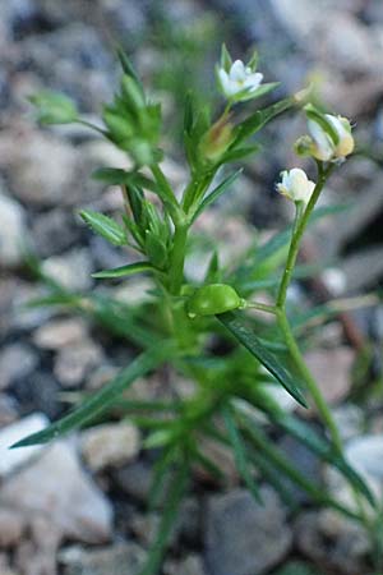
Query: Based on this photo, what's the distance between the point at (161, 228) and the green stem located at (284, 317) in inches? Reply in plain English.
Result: Somewhere around 0.5 inches.
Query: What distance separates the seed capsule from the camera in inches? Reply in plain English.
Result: The seed capsule sits about 4.4 inches away.
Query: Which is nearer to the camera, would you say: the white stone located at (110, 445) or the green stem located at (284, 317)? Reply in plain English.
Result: The closer one is the green stem.
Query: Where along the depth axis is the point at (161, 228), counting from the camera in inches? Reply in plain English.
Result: 4.5 inches.
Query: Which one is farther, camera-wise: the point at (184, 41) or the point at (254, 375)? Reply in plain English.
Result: I'd go with the point at (184, 41).
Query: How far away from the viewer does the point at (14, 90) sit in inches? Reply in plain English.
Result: Maybe 7.0 inches.
